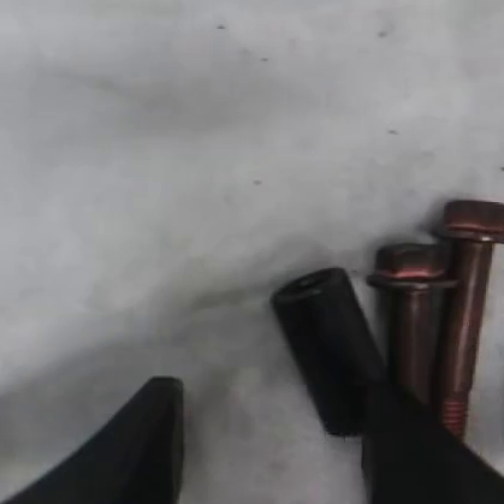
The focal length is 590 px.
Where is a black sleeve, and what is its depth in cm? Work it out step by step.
Location: (328, 349)
Opposite edges: (298, 368), (372, 338)
Apparent size = √((372 − 298)² + (368 − 338)²) = 80 px
Actual size ≈ 1.8 cm
Depth = focal length × actual size / apparent size = 590 × 1.8 / 80 = 13.3 cm
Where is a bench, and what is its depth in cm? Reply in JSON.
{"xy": [65, 144], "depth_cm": 12.3}
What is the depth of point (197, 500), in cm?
13.3
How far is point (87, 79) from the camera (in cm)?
12.4
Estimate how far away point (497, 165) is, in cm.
15.6
